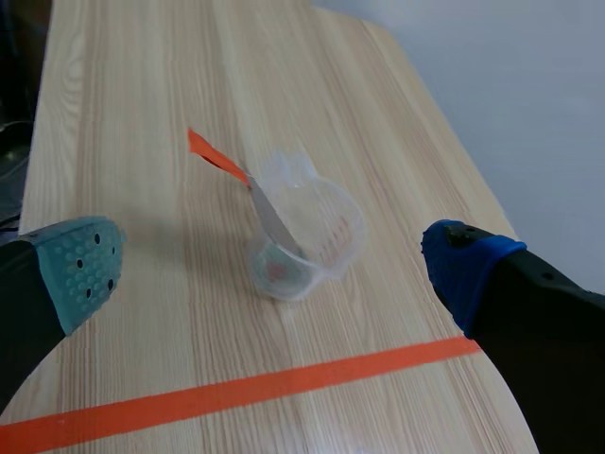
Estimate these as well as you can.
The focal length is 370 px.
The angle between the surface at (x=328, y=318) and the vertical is 90 deg.
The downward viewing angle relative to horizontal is 50 deg.
